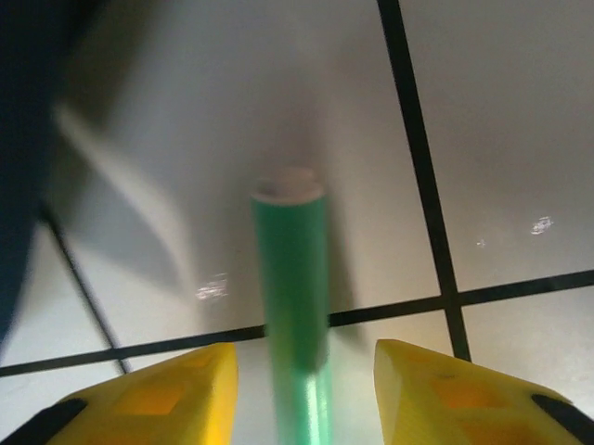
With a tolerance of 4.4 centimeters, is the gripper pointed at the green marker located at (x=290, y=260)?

Yes

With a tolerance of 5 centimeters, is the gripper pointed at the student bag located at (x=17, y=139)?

No

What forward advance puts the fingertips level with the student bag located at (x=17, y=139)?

0.9 inches

